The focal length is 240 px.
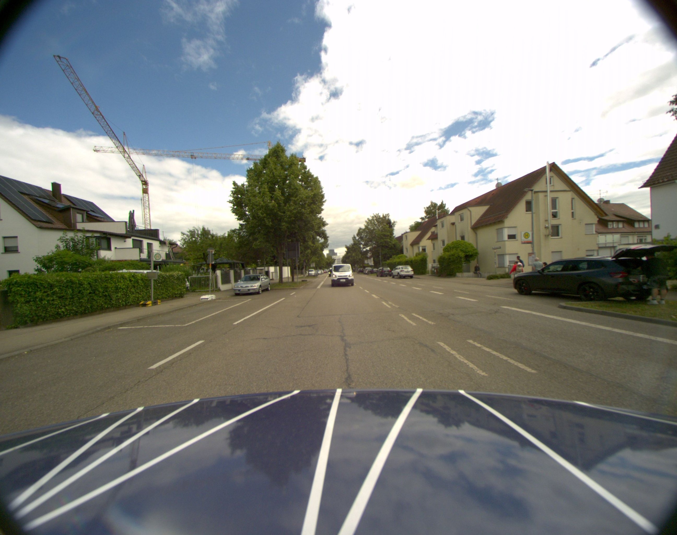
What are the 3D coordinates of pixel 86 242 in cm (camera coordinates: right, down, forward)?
(-1854, -206, 1741)

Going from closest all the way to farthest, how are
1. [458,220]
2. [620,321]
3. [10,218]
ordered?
[620,321], [10,218], [458,220]

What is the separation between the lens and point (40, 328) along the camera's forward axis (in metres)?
7.28

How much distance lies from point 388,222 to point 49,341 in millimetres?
60908

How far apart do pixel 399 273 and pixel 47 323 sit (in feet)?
93.2

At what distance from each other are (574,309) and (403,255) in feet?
131

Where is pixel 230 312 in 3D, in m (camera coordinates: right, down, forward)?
(-4.61, 1.79, 10.06)

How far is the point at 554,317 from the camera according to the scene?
286 inches

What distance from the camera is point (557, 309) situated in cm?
844

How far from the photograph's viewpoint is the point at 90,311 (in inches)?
340

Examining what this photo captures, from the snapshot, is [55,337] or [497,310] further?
[497,310]

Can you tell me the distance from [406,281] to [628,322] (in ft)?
64.6

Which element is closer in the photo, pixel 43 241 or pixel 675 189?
pixel 675 189

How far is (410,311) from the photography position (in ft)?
29.4

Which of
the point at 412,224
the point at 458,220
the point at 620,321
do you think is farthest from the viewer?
the point at 412,224

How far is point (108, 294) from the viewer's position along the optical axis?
30.0 feet

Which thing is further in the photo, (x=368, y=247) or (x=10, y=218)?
(x=368, y=247)

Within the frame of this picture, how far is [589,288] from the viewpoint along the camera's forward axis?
8561 mm

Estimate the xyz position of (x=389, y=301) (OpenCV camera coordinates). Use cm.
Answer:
(242, 152, 1152)

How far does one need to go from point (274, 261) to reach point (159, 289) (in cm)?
4481

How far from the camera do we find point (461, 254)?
2533 cm

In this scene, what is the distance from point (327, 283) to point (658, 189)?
25.6 meters

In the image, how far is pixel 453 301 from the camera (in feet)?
35.8
